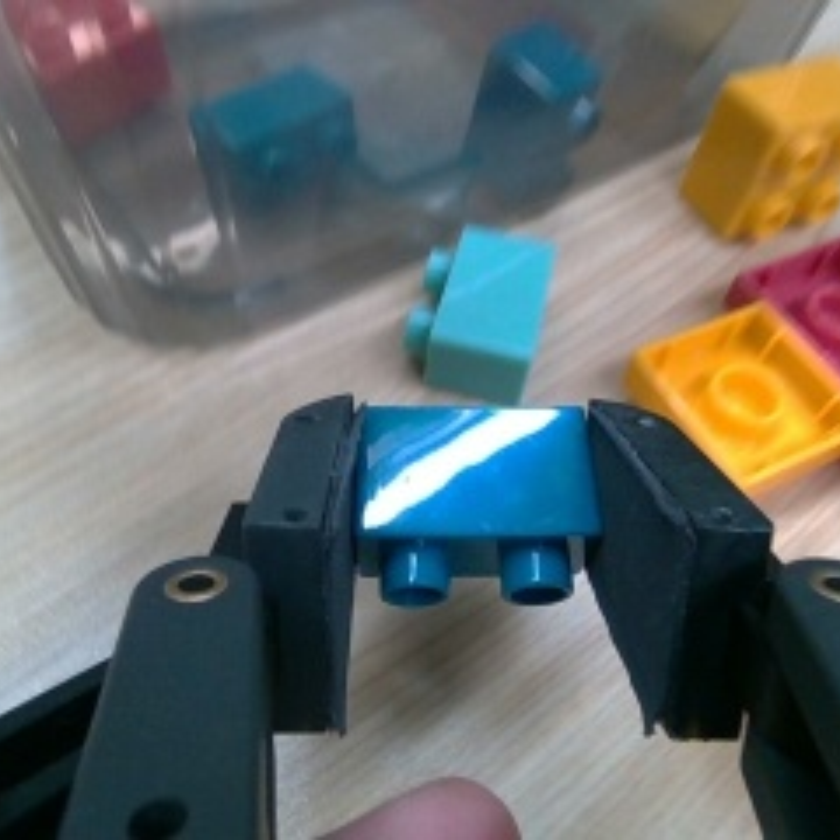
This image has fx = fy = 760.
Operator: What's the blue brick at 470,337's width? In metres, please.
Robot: 0.020 metres
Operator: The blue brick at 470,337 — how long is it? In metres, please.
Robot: 0.032 metres
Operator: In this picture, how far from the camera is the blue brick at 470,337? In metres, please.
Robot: 0.138 metres
